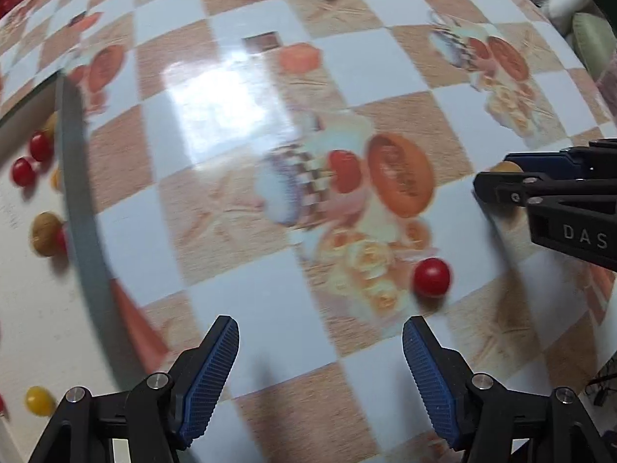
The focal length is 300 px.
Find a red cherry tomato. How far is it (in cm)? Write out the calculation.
Pixel: (433, 273)
Edges: (427, 297), (436, 258)
Size in pixels = √((436 − 427)² + (297 − 258)²) = 40 px
Actual size ≈ 2.1 cm
Depth = focal length × actual size / size in pixels = 300 × 2.1 / 40 = 15.8 cm
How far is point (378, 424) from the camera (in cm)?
14.6
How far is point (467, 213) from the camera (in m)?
0.168
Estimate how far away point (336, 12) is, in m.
0.187
